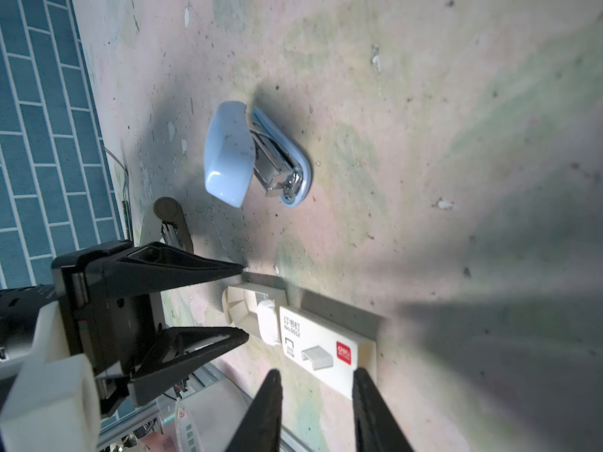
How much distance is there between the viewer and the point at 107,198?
679mm

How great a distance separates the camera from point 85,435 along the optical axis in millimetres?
96

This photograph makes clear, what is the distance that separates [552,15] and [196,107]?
0.725 feet

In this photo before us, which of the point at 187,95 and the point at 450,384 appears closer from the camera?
the point at 450,384

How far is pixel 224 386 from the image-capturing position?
0.25m

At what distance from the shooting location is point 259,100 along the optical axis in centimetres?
15.4

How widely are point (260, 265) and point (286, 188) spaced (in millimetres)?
69

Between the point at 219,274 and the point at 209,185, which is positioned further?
the point at 219,274

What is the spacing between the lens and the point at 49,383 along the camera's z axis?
0.09m

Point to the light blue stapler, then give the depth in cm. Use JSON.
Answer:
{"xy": [251, 156], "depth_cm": 11.1}

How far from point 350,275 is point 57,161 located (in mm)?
790

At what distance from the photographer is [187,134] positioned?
0.24 meters

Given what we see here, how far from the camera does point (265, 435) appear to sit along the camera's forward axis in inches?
2.54

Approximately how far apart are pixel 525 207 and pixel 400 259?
0.04 m

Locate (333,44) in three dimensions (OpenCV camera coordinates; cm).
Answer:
(1.4, -7.2, 11.1)

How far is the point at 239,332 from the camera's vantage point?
0.19 m

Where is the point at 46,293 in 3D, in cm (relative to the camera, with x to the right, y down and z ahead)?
(-15.2, 3.8, 15.8)

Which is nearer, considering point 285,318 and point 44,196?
point 285,318
